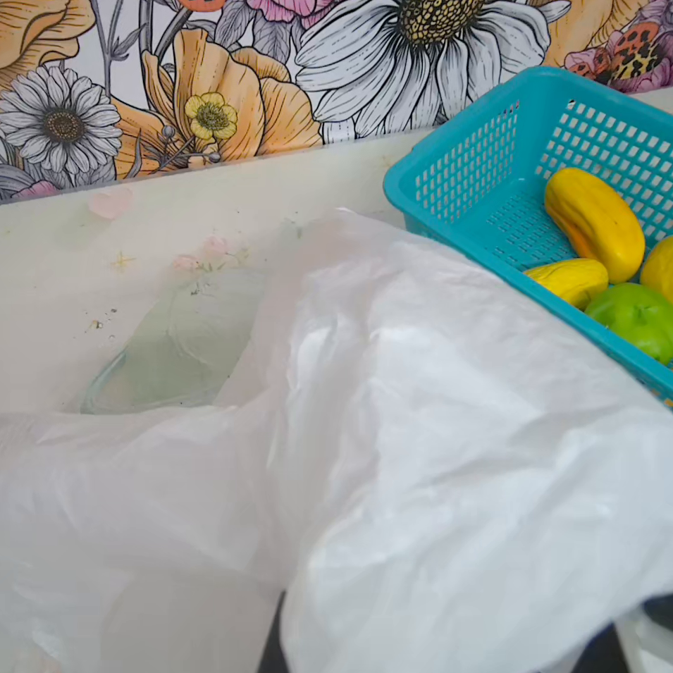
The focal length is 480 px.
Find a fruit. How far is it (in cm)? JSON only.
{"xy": [590, 213], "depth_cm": 46.1}
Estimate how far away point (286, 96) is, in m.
0.58
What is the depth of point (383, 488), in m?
0.07
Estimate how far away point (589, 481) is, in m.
0.07
